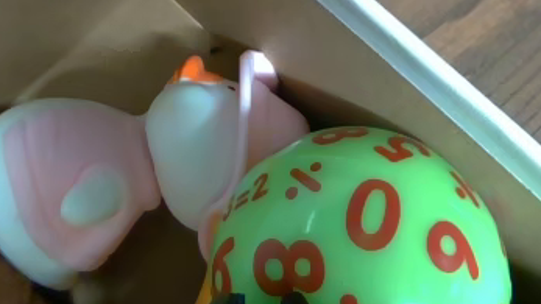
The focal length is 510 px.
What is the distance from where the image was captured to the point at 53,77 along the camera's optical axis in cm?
19.4

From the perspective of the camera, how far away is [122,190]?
13.4cm

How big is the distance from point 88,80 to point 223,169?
9.3 centimetres

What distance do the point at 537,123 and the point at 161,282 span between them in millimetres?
148

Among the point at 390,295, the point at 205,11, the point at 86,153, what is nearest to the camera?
the point at 390,295

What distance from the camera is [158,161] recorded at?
135 millimetres

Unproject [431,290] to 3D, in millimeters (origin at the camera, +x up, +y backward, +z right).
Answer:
(-24, -89, 28)

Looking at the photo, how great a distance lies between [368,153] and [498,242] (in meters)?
0.031

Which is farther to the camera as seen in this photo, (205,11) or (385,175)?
(205,11)

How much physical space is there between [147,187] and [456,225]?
81 mm

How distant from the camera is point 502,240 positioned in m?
0.113

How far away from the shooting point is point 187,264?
0.178 m

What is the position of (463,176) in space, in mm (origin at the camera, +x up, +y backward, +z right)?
(-5, -104, 39)

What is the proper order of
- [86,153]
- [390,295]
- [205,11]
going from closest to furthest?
[390,295]
[86,153]
[205,11]

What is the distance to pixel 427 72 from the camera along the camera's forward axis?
8.9cm

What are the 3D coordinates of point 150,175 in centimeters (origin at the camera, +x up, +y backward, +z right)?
(-0.6, -13.9, -3.3)

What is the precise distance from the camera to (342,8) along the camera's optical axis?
95 mm

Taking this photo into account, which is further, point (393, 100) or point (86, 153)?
point (86, 153)

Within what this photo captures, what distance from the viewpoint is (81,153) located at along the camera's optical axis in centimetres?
13.1

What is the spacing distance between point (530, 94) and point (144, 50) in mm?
148

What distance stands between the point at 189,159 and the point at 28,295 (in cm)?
5.9

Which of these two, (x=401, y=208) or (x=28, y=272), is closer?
(x=401, y=208)

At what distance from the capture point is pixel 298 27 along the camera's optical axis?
0.116 metres
